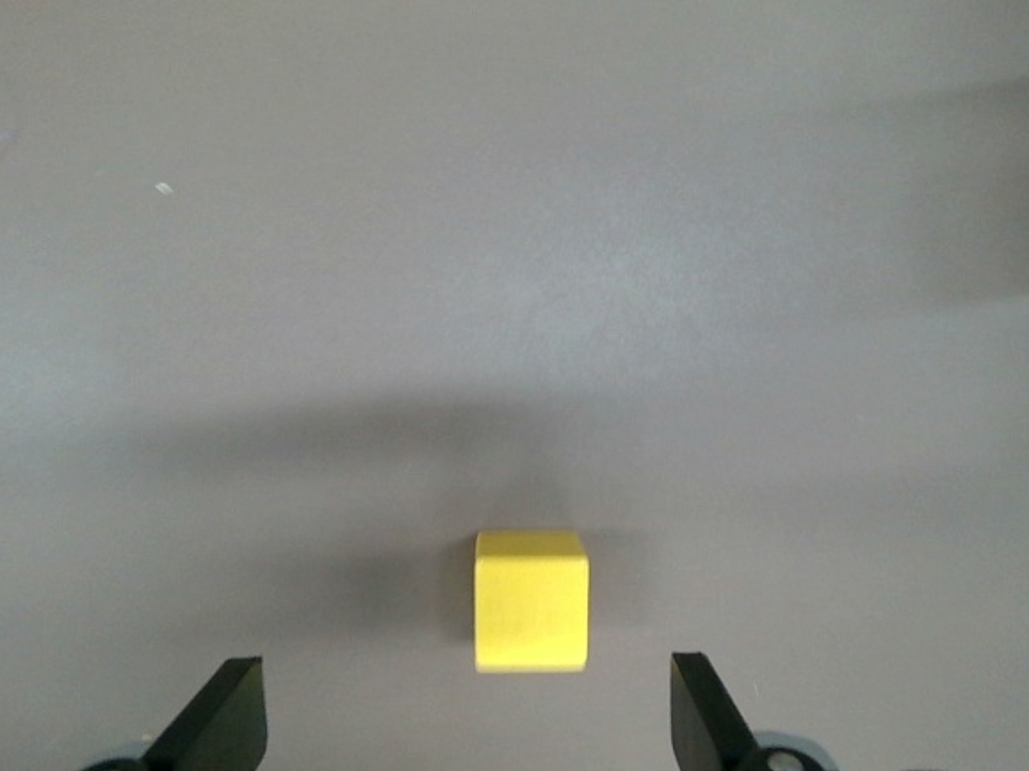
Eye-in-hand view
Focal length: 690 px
Q1. Does the small bright yellow cube at 531,572 have a width larger than 0.12 meters? Yes or no?
A1. No

Q2. How much distance separates the camera from the small bright yellow cube at 531,572, in meters? A rough figure will do.
A2. 0.30 meters

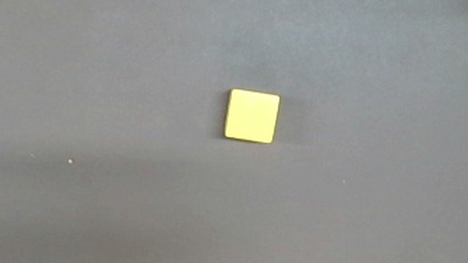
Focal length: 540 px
Q3. How much distance separates the camera from the small bright yellow cube at 253,111, in meters? A rough figure will do.
A3. 0.56 meters

